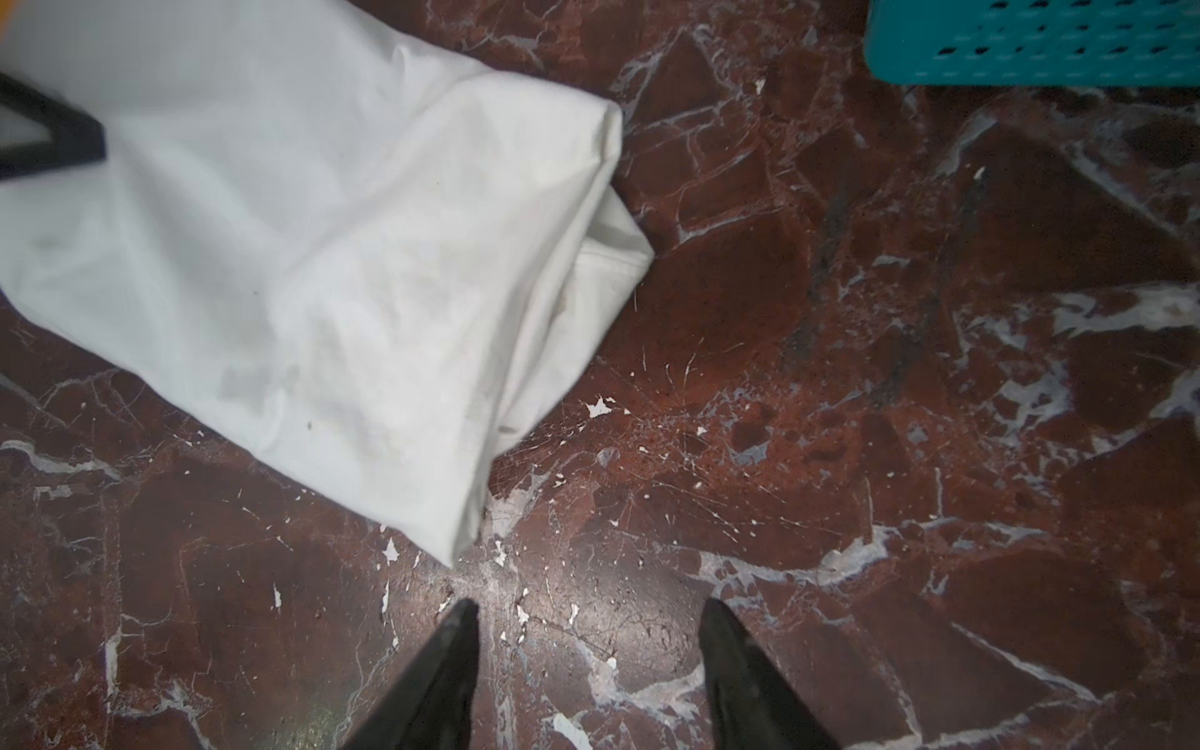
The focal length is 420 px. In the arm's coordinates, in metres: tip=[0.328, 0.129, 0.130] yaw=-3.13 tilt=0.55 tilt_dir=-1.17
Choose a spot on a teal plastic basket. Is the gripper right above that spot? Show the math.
Teal plastic basket: at (1039, 39)
Spot straight below the gripper: (634, 493)
Gap right in the image ~ 0.145 m
Gap up in the image ~ 0.162 m
Image right, in the arm's axes = (cos(yaw), sin(yaw)) = (cos(-3.13), sin(-3.13)) = (-1.000, -0.012)
Image up, in the arm's axes = (-sin(yaw), cos(yaw)) = (0.012, -1.000)
Move = gap right * image right + gap up * image up = 0.145 * (-1.000, -0.012) + 0.162 * (0.012, -1.000) = (-0.143, -0.164) m
Goal = tip + move = (0.328, 0.129) + (-0.143, -0.164) = (0.185, -0.035) m
Distance to move = sqrt((-0.143)**2 + (-0.164)**2) = 0.218 m
Lined up (within 0.02 m)? 0.218 >= 0.02, so no
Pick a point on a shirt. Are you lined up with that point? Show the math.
Shirt: at (292, 247)
Spot straight below the gripper: (634, 493)
Gap right in the image ~ -0.166 m
Gap up in the image ~ 0.115 m
Image right, in the arm's axes = (cos(yaw), sin(yaw)) = (cos(-3.13), sin(-3.13)) = (-1.000, -0.012)
Image up, in the arm's axes = (-sin(yaw), cos(yaw)) = (0.012, -1.000)
Move = gap right * image right + gap up * image up = -0.166 * (-1.000, -0.012) + 0.115 * (0.012, -1.000) = (0.167, -0.113) m
Goal = tip + move = (0.328, 0.129) + (0.167, -0.113) = (0.495, 0.016) m
Distance to move = sqrt(0.167**2 + (-0.113)**2) = 0.202 m
Lined up (within 0.02 m)? 0.202 >= 0.02, so no
